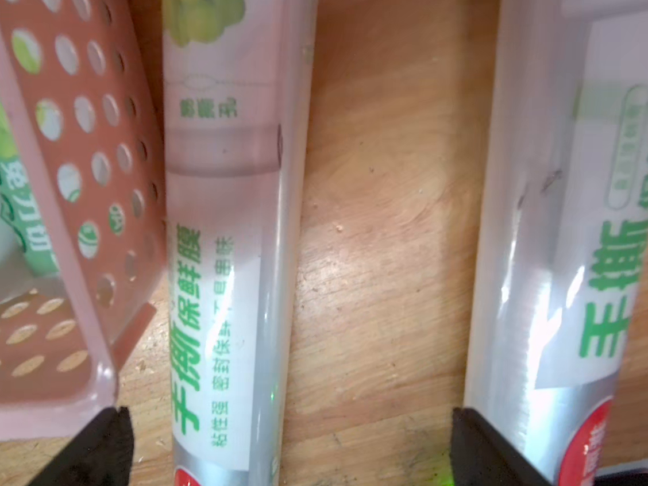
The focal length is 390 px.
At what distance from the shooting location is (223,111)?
10.7 centimetres

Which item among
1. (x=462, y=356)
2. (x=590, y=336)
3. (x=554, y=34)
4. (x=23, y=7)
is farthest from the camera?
(x=462, y=356)

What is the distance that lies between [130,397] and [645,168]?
236 mm

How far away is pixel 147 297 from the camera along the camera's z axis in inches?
4.90

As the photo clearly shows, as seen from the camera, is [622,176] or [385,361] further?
[385,361]

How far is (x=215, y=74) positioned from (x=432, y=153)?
93 millimetres

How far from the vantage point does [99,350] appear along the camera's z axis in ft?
0.307

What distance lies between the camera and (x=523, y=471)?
78 millimetres

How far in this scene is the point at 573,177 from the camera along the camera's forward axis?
4.55 inches

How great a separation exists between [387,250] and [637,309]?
0.114m

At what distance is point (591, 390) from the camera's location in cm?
13.9

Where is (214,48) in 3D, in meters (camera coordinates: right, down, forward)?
(-0.030, -0.050, 0.101)

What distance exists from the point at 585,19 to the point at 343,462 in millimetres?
210

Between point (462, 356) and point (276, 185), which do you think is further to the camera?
point (462, 356)

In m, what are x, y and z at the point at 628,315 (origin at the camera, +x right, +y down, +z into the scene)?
(0.097, 0.021, 0.134)

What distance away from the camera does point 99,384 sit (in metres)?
0.097

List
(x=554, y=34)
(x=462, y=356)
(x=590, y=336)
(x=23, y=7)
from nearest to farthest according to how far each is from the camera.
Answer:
(x=23, y=7) → (x=554, y=34) → (x=590, y=336) → (x=462, y=356)

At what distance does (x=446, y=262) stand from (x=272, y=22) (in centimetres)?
11.9

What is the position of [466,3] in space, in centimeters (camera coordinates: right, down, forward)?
(5.2, -8.2, 13.9)

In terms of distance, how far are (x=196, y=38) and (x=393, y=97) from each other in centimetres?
8.0

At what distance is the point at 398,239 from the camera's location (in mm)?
172

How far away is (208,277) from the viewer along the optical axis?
12.5cm

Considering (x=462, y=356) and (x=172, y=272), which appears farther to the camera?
(x=462, y=356)
